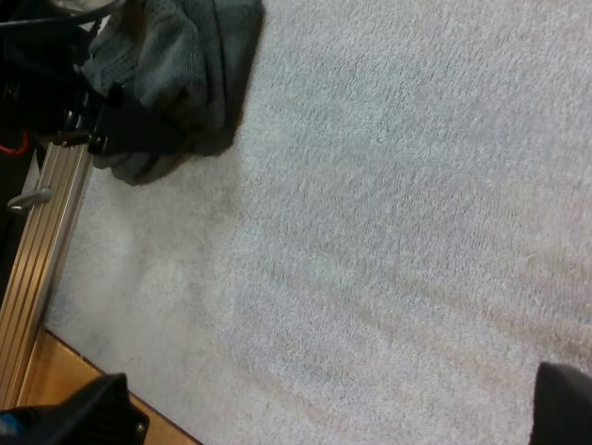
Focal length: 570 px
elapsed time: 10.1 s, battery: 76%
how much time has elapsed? 10.1 s
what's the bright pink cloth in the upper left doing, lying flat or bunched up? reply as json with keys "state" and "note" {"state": "bunched up", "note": "the cloth is dark grey, not bright pink"}
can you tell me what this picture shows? a close view of a pale, fuzzy surface with a crumpled dark grey cloth by a black gripper at the upper left, plus a metal rail and a bit of wood along the left side.
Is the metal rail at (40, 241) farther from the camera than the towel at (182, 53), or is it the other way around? The metal rail.
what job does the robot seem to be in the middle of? handling a dark grey cloth
